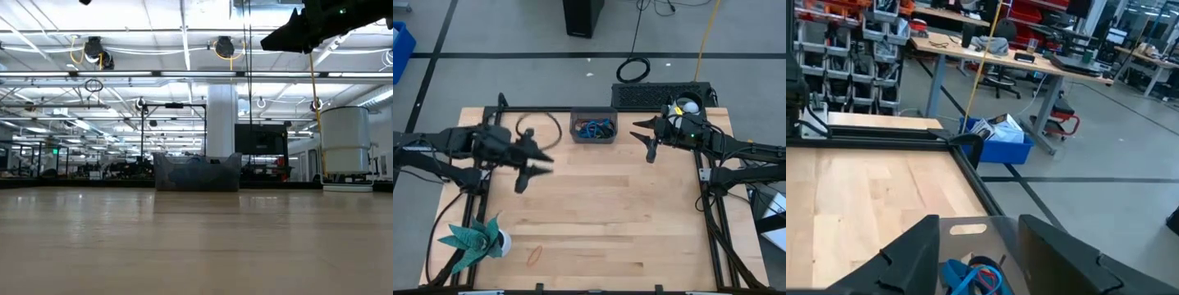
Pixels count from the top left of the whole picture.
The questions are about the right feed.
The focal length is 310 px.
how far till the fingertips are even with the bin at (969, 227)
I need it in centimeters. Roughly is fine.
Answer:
29 cm
